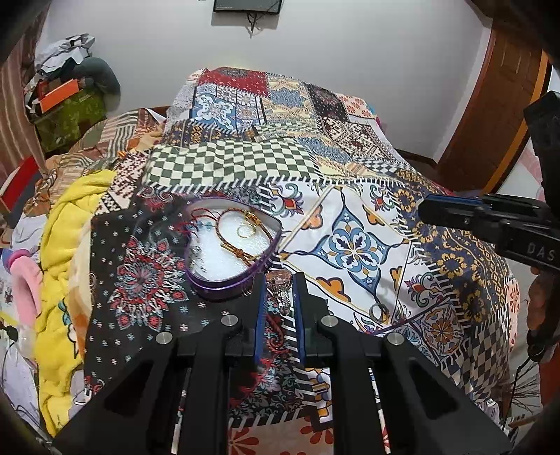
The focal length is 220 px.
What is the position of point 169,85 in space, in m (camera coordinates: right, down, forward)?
(-0.764, -0.964, 1.102)

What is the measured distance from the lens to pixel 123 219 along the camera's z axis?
0.684 feet

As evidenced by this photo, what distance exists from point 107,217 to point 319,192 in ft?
0.910

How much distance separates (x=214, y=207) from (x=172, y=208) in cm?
6.0

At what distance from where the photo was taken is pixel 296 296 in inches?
3.93

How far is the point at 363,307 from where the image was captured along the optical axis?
0.196 metres

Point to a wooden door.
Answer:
[490, 116]

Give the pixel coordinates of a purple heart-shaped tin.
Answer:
(261, 268)

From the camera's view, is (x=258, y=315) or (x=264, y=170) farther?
(x=264, y=170)

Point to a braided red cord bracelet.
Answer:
[229,229]

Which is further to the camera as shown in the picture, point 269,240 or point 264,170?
point 264,170

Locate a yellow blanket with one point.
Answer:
[67, 252]

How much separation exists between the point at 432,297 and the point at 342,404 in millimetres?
228

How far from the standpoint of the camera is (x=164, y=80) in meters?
1.058

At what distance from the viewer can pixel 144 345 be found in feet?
0.456

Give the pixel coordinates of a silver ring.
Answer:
(379, 310)

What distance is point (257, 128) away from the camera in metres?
0.505

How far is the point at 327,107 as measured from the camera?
0.658 metres

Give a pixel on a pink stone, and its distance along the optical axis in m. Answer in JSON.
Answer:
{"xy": [280, 282], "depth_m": 0.126}

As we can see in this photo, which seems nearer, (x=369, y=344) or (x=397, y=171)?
(x=369, y=344)

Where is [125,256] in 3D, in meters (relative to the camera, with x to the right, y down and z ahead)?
(-0.163, 0.032, 0.182)

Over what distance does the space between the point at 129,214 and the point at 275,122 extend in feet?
1.525

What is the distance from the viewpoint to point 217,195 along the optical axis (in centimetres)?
25.7
